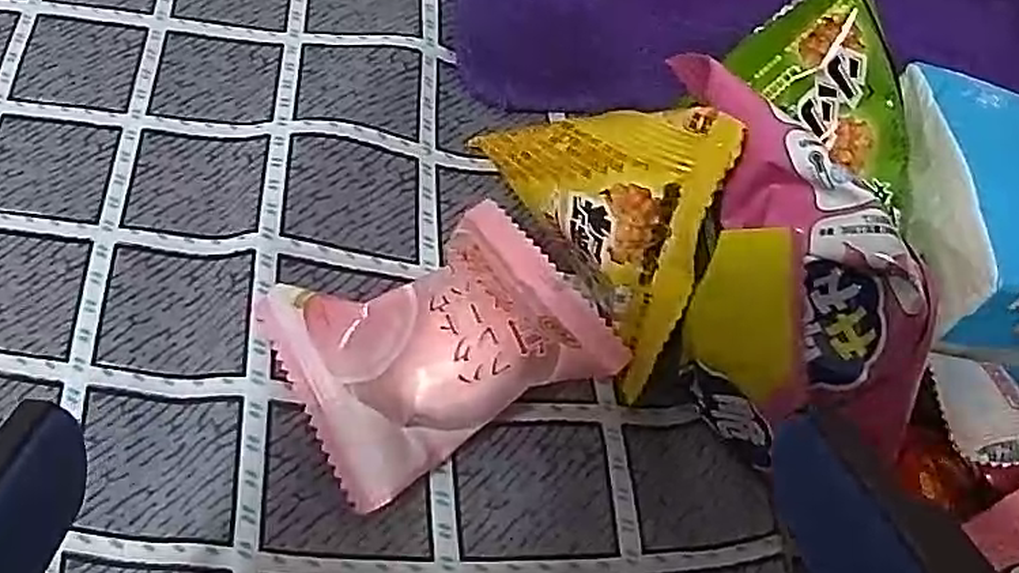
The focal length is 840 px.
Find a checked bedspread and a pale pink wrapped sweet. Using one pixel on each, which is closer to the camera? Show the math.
Checked bedspread: at (11, 207), depth ≈ 19.9 cm
Pale pink wrapped sweet: at (433, 350), depth ≈ 17.6 cm
Compare the depths: 17.6 < 19.9
Closer to the camera: pale pink wrapped sweet
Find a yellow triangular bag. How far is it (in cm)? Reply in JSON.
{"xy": [623, 193], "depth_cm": 18.5}
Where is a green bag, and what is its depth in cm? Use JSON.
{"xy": [827, 78], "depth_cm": 21.4}
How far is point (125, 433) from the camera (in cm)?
16.9
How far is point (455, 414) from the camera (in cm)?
17.4
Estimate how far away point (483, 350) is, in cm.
17.6
